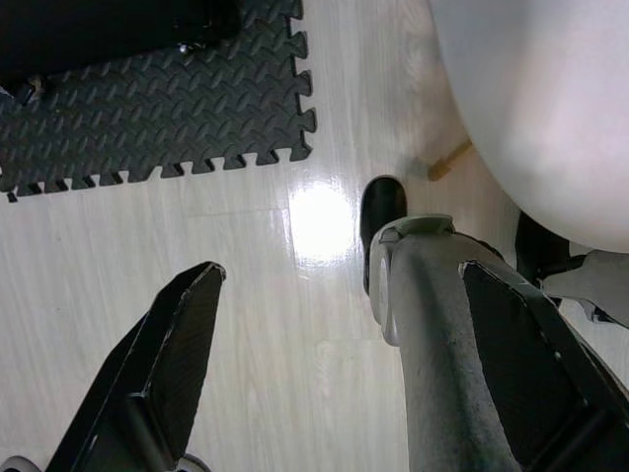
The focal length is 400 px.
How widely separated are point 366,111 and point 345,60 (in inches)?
3.09

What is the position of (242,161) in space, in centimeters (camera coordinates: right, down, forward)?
(-11.4, -11.8, 63.6)

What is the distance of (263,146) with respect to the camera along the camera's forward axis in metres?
0.62

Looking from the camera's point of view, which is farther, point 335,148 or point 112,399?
point 335,148

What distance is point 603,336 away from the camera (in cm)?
60.5

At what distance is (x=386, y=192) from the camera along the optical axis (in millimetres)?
585

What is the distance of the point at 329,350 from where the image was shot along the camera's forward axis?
2.224 ft

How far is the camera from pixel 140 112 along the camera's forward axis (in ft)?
2.06

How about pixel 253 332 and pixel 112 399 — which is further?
pixel 253 332

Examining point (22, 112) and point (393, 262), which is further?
point (22, 112)

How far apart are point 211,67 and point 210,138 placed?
0.335ft

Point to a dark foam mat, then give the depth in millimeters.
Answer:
(147, 109), 625 millimeters

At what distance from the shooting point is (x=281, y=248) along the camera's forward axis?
656 millimetres

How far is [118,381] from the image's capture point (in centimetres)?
6.8

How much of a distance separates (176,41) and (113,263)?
386 millimetres

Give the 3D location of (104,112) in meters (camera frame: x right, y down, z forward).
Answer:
(-0.337, -0.199, 0.642)

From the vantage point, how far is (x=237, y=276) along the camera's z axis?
2.219 feet

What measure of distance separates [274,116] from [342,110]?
0.10 metres
